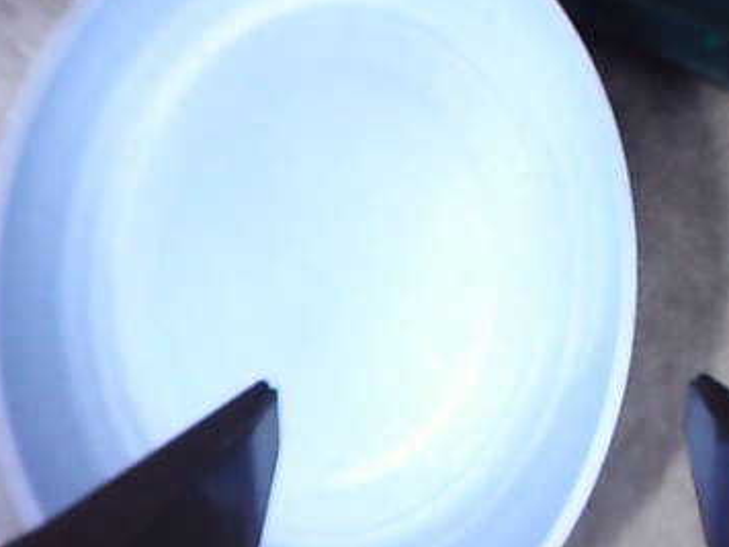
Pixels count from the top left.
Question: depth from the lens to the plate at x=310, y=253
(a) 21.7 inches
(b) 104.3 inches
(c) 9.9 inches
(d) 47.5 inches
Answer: c

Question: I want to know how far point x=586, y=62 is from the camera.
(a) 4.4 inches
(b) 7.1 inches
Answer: b

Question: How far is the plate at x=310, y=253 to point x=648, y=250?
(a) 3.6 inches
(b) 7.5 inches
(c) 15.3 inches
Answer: a

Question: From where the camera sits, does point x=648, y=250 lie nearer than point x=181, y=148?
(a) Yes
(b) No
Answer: a

